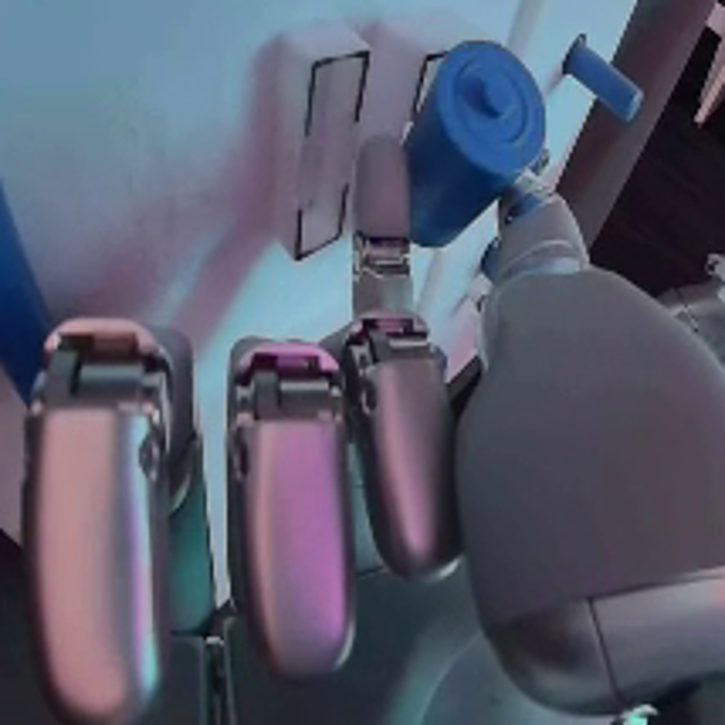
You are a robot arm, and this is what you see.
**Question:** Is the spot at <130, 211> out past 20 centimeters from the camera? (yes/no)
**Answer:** No.

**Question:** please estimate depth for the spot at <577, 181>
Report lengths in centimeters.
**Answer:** The spot at <577, 181> sits about 41.5 centimeters away.

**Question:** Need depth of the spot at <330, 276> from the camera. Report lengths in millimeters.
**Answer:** 187 millimeters, roughly.

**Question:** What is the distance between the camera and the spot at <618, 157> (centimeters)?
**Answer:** 51.0 centimeters from the camera.

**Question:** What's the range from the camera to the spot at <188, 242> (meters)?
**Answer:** Close to 0.125 meters.

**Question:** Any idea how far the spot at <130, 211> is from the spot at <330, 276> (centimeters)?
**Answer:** About 9.3 centimeters.

